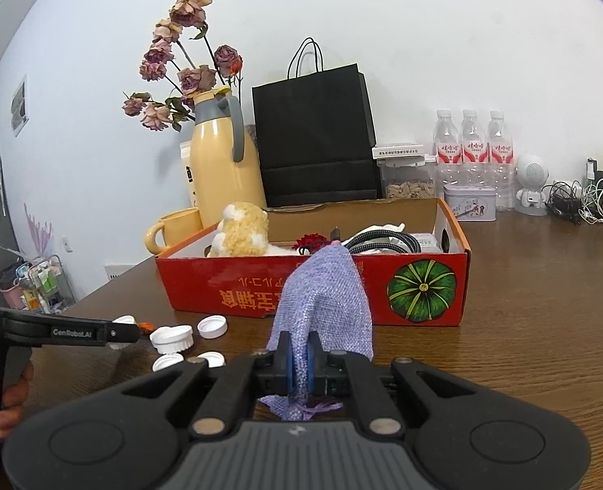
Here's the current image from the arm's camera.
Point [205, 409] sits 0.06 metres from the camera.
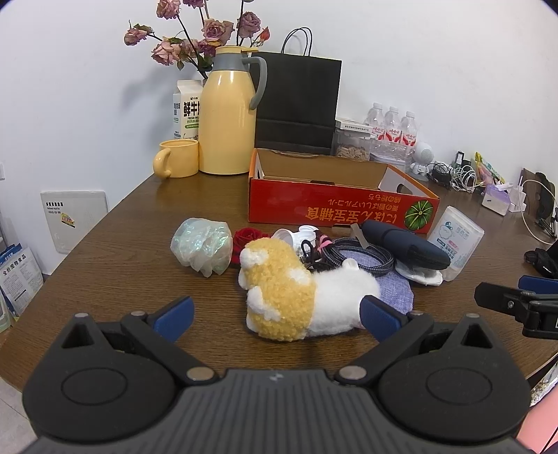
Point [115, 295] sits 0.23 metres from the camera.
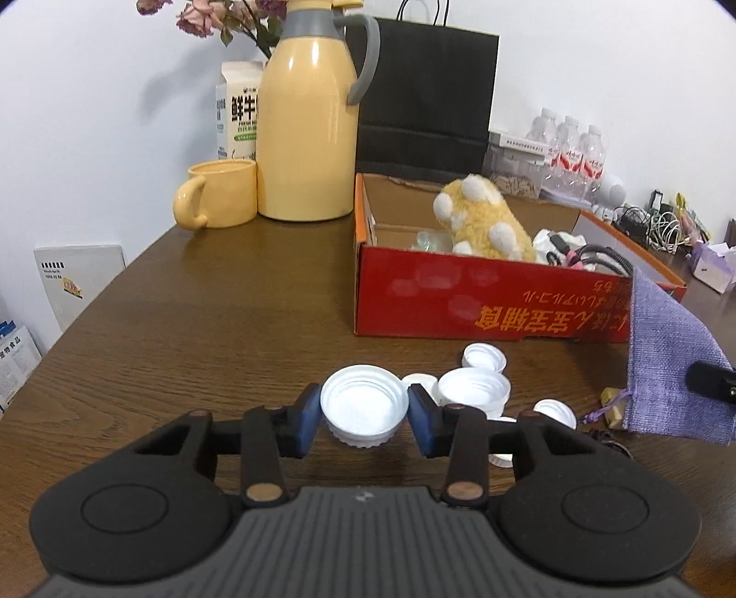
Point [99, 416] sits 0.16 metres from the camera.
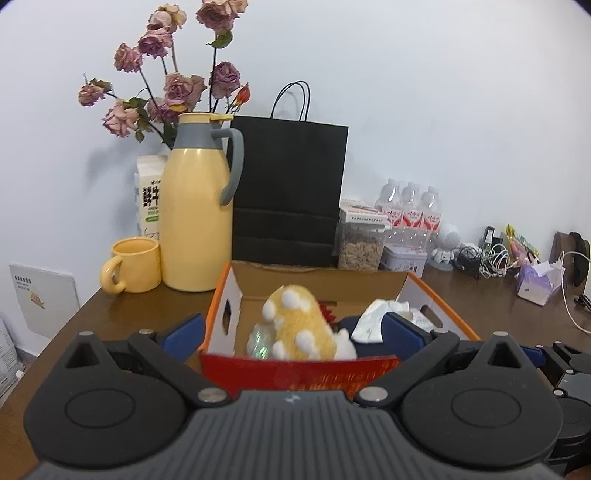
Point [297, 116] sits 0.63 metres from the camera.
